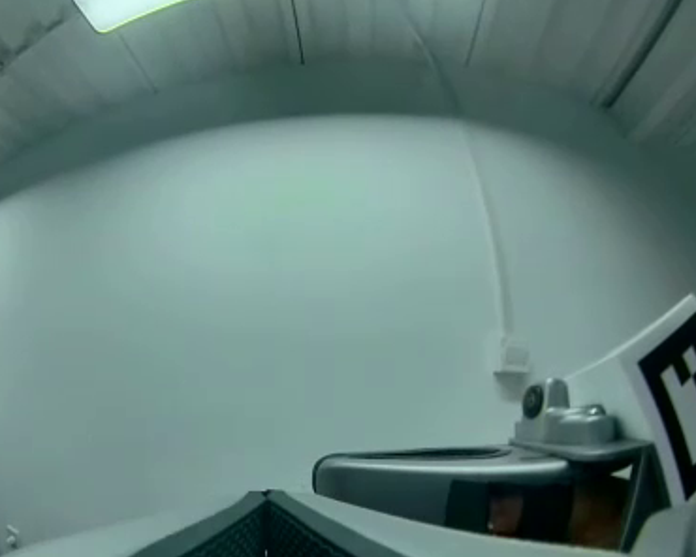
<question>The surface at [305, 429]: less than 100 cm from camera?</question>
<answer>Yes.</answer>
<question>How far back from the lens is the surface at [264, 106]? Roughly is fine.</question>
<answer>~107 cm.</answer>
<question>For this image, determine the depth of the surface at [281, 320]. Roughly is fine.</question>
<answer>~75 cm.</answer>
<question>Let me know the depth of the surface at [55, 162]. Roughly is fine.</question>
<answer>~101 cm.</answer>
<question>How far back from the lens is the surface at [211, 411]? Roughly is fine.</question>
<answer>~64 cm.</answer>
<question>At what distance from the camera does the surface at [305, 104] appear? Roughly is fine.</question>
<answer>~108 cm.</answer>
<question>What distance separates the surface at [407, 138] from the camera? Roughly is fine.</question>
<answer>~102 cm.</answer>
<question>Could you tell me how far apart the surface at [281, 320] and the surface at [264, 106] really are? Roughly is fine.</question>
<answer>~88 cm.</answer>
